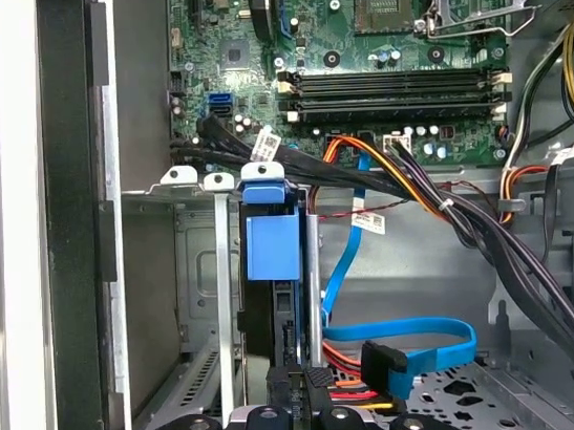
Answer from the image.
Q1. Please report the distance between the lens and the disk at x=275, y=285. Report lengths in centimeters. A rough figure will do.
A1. 17 cm

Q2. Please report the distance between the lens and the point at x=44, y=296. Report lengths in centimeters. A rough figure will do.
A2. 34 cm

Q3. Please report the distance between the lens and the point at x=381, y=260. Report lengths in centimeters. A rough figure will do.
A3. 33 cm

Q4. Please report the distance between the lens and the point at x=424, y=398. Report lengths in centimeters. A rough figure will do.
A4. 26 cm

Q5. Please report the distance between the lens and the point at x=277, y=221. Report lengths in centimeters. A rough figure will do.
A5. 17 cm

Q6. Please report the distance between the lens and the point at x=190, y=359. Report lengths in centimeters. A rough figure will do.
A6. 32 cm

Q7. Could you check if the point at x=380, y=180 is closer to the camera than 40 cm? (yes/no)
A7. Yes

